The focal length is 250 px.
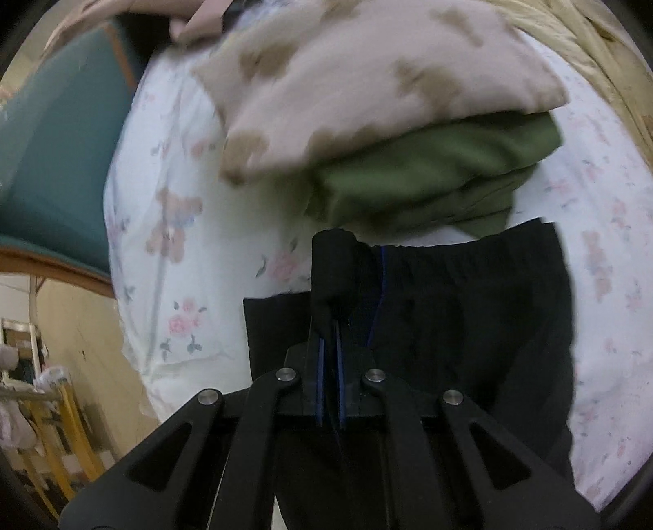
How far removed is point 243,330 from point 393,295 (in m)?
0.103

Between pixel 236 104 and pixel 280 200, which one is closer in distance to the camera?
pixel 236 104

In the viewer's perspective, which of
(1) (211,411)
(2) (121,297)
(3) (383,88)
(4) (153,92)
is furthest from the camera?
(4) (153,92)

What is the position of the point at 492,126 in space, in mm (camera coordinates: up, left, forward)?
(89, -107, 120)

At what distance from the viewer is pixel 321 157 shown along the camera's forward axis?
0.379 ft

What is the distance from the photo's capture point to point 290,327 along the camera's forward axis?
14.0 cm

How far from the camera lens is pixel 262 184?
0.188 meters

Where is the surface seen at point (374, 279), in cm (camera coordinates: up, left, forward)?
(-1.0, -2.6, 14.4)

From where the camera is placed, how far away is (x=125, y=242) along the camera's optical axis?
172 mm

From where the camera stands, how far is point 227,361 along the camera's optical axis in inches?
6.19

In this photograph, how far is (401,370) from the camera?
128 mm

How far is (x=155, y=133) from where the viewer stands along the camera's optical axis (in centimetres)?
20.3

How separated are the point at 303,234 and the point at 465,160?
118 millimetres

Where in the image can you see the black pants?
[469, 318]

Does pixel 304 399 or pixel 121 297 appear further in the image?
pixel 121 297

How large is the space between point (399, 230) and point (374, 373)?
116 millimetres

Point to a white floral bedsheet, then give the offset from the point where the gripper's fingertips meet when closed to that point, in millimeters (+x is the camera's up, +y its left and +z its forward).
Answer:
(176, 228), offset (63, 127, 51)

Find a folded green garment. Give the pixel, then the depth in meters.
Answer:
(433, 179), 0.124 meters

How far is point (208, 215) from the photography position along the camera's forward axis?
0.608 feet

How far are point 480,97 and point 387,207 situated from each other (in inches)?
3.63
